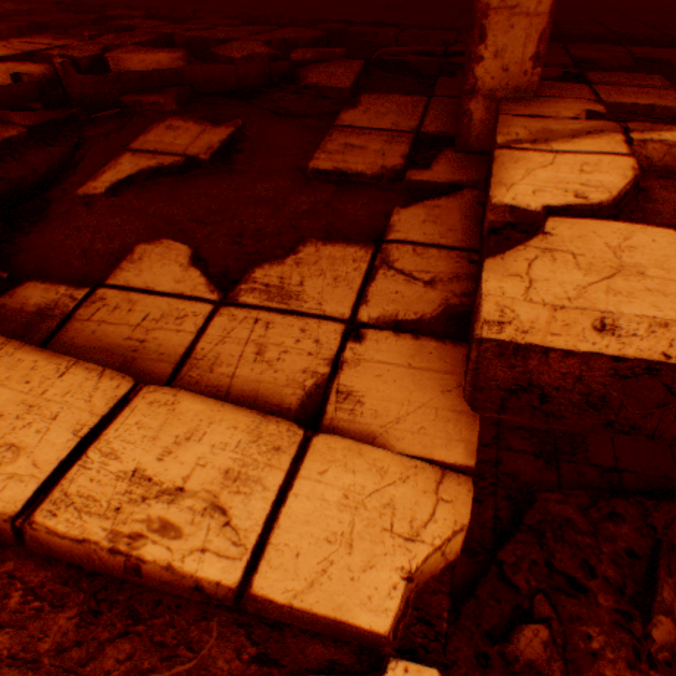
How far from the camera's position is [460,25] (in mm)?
5229

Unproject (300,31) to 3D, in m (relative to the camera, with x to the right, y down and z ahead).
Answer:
(-0.31, -2.80, 4.64)

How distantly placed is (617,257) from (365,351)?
36.2 inches

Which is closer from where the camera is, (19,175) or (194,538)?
(194,538)

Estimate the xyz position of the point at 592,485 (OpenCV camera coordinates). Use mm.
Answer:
(2310, 1336, 3940)

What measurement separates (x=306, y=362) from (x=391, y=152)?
166 cm

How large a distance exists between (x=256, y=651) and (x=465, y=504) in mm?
677

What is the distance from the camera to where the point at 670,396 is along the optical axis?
39.7 inches

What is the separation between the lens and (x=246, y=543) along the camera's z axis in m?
1.19

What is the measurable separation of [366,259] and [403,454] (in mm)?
1011

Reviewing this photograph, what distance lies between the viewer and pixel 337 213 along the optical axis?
254 cm

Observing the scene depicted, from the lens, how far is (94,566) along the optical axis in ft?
3.93

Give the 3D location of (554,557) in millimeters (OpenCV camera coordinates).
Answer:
(1538, 1556, 3073)

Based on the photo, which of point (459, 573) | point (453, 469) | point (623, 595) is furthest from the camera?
point (459, 573)

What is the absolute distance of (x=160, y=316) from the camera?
2.00m

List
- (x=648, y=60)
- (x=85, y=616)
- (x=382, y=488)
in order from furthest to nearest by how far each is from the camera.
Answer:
(x=648, y=60), (x=382, y=488), (x=85, y=616)

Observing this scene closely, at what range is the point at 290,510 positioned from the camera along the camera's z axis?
1.27m

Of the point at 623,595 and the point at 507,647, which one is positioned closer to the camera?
the point at 507,647

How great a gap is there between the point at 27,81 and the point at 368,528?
3506mm

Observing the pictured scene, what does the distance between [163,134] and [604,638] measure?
13.5ft

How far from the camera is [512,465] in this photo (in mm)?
4168

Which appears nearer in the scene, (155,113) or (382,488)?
(382,488)

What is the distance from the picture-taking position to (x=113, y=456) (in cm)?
133
